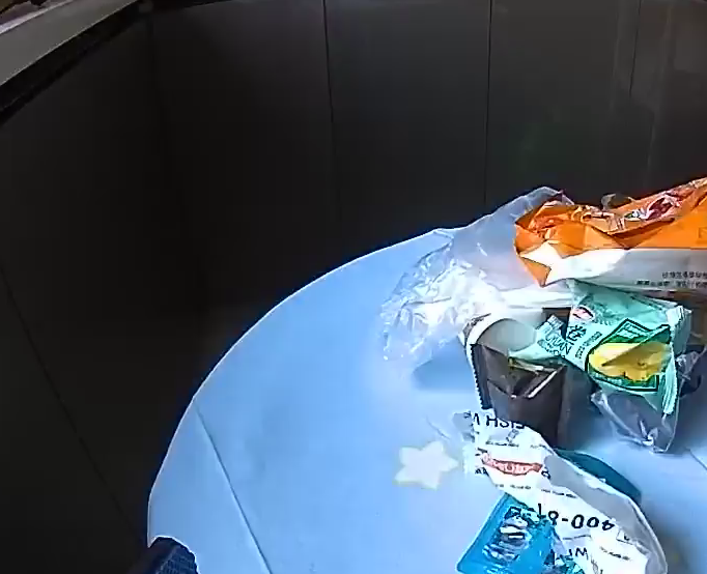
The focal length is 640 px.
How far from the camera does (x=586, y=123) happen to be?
1.234 meters

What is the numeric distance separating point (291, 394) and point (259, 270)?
95.8cm

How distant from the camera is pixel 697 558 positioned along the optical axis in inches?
11.06

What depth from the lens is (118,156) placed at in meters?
0.915

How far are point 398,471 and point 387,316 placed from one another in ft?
0.453

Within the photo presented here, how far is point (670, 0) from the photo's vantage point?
1082 mm

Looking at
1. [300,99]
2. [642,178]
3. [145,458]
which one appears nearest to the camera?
[145,458]

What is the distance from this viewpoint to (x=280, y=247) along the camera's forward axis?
4.392 ft

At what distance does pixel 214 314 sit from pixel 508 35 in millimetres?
834

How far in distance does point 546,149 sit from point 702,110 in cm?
37.9

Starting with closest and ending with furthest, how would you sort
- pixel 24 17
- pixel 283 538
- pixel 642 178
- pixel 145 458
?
pixel 283 538, pixel 24 17, pixel 145 458, pixel 642 178

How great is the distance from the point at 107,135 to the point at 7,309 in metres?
0.390

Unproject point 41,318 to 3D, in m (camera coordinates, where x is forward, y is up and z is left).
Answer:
(0.633, -0.024, 0.339)

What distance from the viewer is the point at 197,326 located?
128.3 cm

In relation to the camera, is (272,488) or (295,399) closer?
(272,488)

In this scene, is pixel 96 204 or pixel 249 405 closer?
pixel 249 405

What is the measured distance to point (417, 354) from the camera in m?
0.386

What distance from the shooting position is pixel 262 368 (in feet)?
1.473

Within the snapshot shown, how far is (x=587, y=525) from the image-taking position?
0.265 metres

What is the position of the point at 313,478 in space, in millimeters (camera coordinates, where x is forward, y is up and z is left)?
(363, -111, 25)

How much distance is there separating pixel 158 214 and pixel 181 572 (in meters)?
1.066

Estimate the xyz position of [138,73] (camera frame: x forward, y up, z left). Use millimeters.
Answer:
(1006, 368, 374)

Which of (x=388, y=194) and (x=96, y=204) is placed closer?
(x=96, y=204)
